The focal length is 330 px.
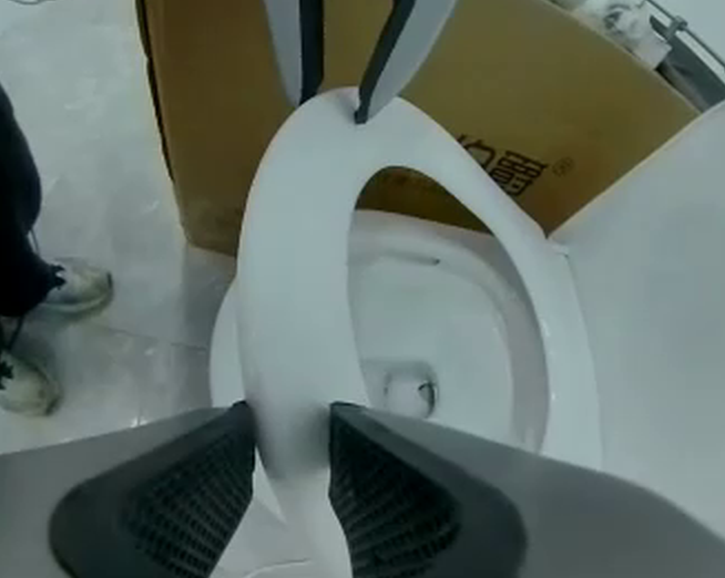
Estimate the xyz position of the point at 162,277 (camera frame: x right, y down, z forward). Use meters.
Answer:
(-0.437, -0.014, 0.656)

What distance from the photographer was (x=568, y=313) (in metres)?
0.392

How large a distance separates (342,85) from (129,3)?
61.60 inches

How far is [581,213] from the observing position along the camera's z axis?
1.268ft

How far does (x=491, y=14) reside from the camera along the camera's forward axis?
0.259 metres

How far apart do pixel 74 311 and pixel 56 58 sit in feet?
3.520

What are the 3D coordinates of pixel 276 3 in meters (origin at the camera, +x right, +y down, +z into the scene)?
(-0.039, -0.146, 0.129)

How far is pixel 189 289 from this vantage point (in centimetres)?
66.7

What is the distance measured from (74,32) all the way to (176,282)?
4.243 ft

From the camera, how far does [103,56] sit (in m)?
0.799

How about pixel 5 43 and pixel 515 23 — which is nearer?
pixel 515 23

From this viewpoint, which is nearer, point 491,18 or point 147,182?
point 491,18

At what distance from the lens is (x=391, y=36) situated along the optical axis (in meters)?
0.143

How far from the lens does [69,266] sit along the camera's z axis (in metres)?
0.555

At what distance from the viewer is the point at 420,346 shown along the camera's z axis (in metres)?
0.522

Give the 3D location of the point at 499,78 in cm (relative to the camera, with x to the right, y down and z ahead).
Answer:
(16.3, -22.6, 32.5)

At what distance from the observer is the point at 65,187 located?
636 mm

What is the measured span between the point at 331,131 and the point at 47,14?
6.404ft

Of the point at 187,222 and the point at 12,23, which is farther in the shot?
the point at 12,23

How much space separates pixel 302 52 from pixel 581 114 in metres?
0.391

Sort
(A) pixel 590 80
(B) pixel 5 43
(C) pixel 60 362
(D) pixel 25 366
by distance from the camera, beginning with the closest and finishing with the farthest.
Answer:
1. (A) pixel 590 80
2. (D) pixel 25 366
3. (C) pixel 60 362
4. (B) pixel 5 43

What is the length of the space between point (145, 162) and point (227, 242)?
38.4 centimetres

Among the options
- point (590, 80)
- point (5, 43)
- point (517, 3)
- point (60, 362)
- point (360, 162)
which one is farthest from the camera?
point (5, 43)
